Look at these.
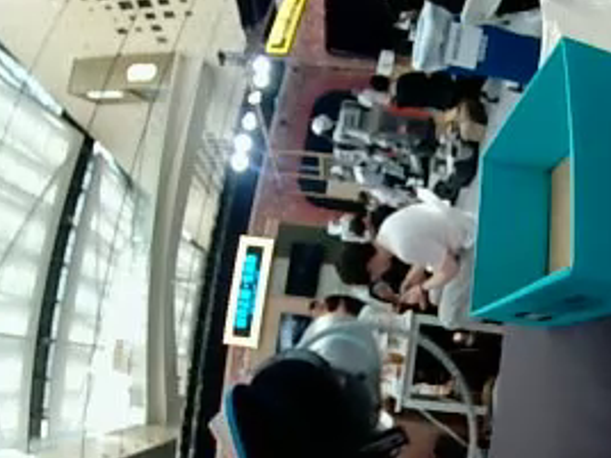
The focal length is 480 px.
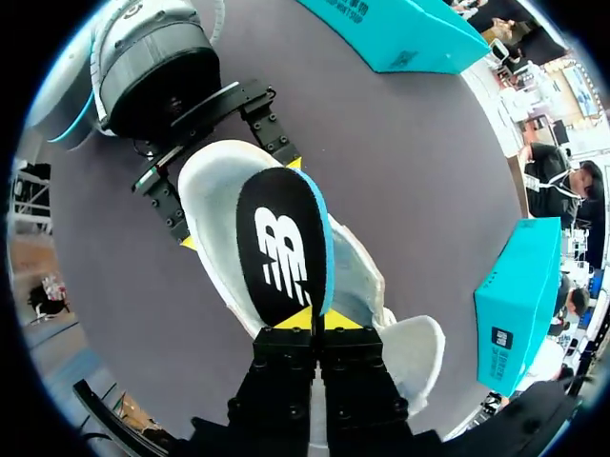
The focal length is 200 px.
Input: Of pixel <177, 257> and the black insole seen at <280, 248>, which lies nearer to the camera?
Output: The closer one is the black insole seen at <280, 248>.
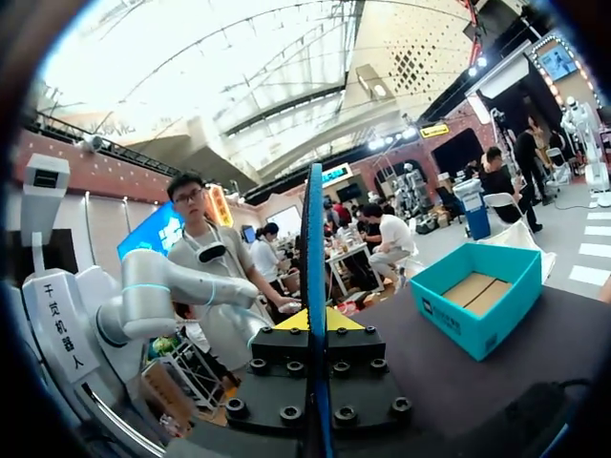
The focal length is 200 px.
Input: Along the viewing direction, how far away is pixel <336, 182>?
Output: It's about 7.41 metres away.
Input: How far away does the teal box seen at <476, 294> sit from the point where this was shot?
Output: The camera is 0.50 metres from the teal box seen at <476, 294>.
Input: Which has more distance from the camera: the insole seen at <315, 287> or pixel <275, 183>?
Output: I'd go with pixel <275, 183>.
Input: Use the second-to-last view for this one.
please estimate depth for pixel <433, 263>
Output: The camera is 0.25 metres from pixel <433, 263>.
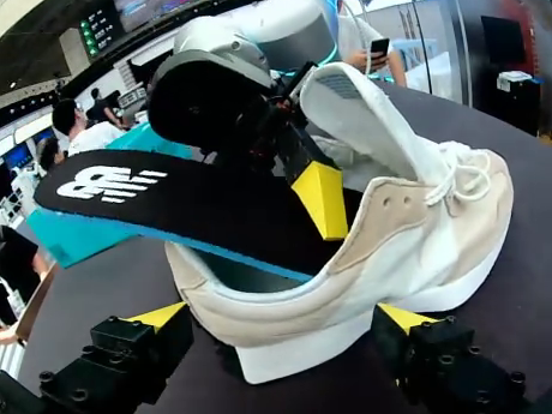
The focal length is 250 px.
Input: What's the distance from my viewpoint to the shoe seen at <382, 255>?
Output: The depth is 0.11 metres.
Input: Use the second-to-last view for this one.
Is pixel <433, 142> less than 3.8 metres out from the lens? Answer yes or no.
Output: No.
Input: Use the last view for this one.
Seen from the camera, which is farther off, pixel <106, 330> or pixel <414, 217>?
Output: Pixel <414, 217> is more distant.
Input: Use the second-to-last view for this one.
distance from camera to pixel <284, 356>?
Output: The camera is 0.07 metres from pixel <284, 356>.
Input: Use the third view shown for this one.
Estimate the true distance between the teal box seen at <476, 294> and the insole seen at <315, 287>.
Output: About 0.69 metres.
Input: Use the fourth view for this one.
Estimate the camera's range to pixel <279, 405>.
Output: Roughly 0.13 metres from the viewpoint.
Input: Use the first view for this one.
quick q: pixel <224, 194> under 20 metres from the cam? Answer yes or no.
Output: Yes.
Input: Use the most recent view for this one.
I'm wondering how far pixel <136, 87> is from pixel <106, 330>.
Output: Approximately 6.89 metres.
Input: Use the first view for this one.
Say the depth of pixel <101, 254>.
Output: Maybe 6.64 metres.
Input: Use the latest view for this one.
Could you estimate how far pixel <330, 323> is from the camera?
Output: Depth: 0.12 metres.
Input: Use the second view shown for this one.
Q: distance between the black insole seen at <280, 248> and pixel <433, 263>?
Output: That's roughly 0.23 metres.
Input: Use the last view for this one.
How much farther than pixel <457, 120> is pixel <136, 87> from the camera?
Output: Around 4.81 metres deeper.
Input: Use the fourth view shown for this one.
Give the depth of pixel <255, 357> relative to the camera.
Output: Roughly 0.14 metres from the viewpoint.
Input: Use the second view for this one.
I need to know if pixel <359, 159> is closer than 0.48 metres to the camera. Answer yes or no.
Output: Yes.
